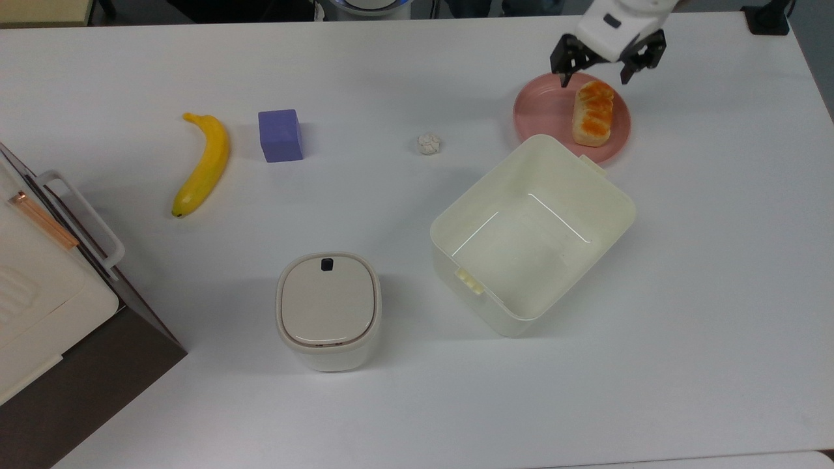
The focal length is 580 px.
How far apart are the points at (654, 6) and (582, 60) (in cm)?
16.6
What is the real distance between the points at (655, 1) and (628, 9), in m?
0.03
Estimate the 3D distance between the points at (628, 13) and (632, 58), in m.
0.16
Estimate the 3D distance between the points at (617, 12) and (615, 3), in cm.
1.4
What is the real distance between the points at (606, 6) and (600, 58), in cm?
12.2
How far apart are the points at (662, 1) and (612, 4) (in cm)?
5.5
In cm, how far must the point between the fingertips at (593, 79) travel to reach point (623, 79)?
4.5
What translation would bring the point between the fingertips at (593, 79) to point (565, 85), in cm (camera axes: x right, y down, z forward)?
-4.5, 1.0, -0.9
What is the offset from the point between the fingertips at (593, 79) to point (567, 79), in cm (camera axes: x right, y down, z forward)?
-4.6, 0.6, -2.5
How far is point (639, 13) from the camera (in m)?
0.68
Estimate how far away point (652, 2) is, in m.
0.66
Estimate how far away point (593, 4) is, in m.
0.70
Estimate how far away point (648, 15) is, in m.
0.68
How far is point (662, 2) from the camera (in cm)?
66.4
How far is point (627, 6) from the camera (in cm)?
68.0
